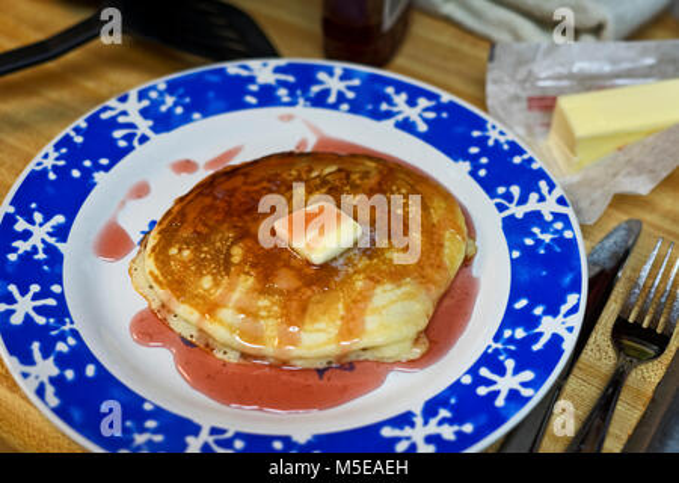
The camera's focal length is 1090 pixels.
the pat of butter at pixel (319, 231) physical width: 2.6 centimetres
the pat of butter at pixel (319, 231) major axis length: 3.7 centimetres
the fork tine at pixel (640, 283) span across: 0.3 centimetres
